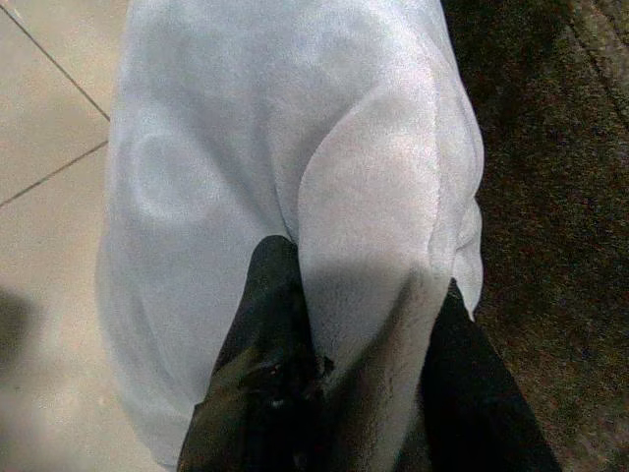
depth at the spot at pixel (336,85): 0.081 m
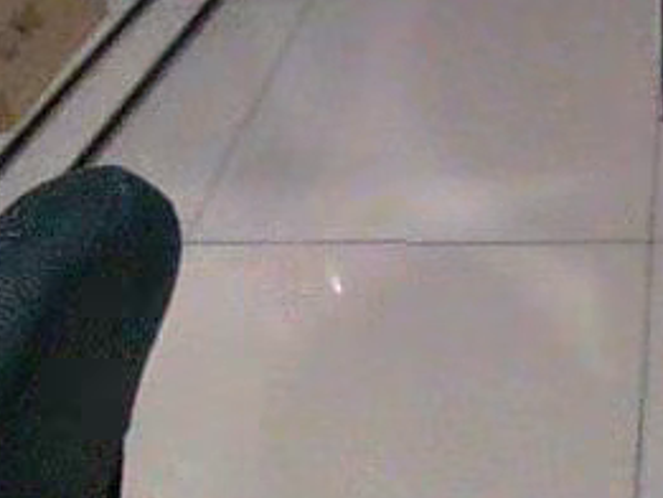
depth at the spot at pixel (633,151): 1.155 m
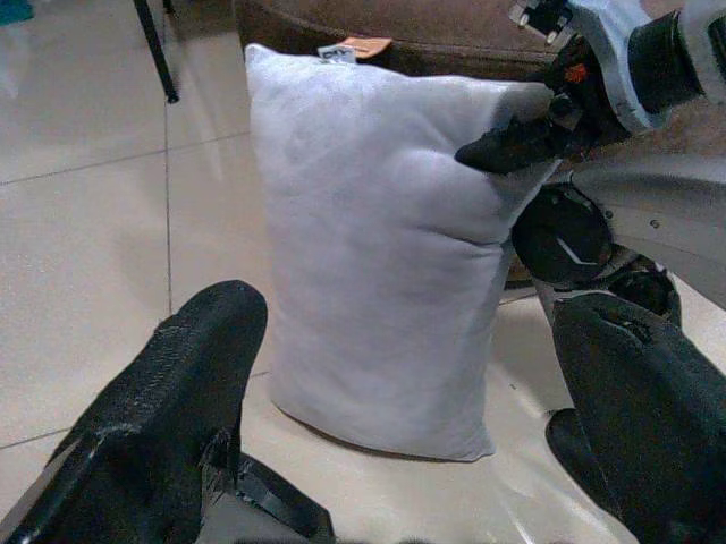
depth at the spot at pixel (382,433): 0.503 m
